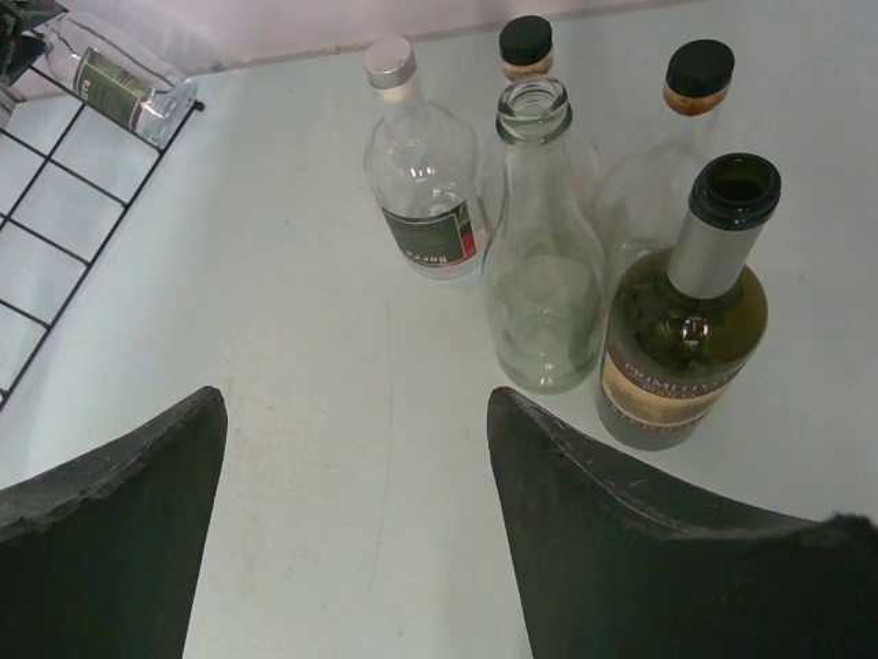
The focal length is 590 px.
the standing bottles depth along approach from the jaw tips: 10.3 cm
sideways alignment to the standing bottles: Right 16.1 cm
